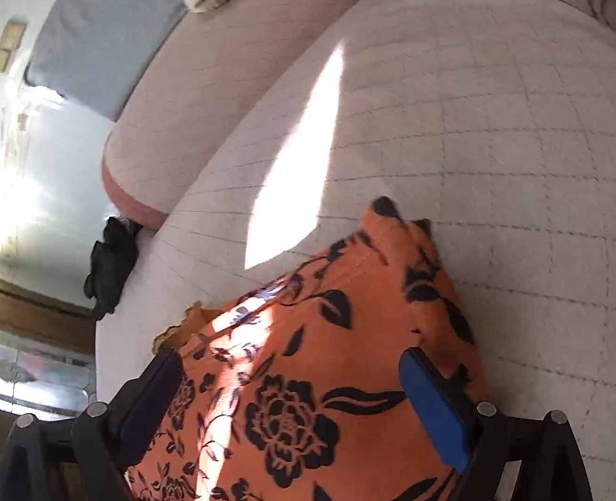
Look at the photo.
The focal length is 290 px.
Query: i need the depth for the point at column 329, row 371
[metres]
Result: approximately 0.15 m
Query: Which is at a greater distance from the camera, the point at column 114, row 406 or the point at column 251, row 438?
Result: the point at column 251, row 438
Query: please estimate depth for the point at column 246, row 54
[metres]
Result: approximately 0.42 m
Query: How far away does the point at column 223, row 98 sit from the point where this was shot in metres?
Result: approximately 0.47 m
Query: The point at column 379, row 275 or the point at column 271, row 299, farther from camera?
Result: the point at column 271, row 299
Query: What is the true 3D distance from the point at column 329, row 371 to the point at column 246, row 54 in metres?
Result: approximately 0.51 m
